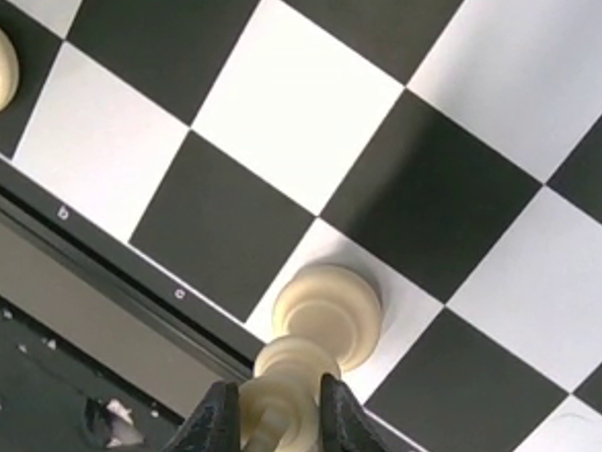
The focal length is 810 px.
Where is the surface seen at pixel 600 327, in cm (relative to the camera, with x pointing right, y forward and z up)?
(6.6, 17.5, -2.2)

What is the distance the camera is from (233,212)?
0.19m

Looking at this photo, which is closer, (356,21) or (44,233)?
(356,21)

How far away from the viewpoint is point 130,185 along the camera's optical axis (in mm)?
195

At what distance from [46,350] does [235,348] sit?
0.240 ft

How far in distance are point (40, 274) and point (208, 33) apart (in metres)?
0.10

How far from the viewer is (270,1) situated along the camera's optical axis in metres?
0.17

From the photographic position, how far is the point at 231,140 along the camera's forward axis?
18.5cm

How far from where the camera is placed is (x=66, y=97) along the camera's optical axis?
0.631 ft

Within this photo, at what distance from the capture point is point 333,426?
0.12 meters

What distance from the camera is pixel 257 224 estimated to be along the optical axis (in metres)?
0.19

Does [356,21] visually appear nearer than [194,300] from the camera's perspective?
Yes

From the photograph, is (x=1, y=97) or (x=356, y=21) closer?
(x=356, y=21)

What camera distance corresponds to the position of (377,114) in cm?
17.4

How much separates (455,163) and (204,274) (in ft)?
0.22

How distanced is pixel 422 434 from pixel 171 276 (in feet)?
0.24

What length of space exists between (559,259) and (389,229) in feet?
0.12

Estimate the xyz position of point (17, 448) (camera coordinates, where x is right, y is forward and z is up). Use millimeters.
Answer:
(-91, 254, -72)

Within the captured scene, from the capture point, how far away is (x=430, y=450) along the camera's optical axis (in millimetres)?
196

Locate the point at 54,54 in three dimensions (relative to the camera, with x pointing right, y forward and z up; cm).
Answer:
(-5.7, 19.0, 3.9)

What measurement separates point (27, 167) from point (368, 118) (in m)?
0.09
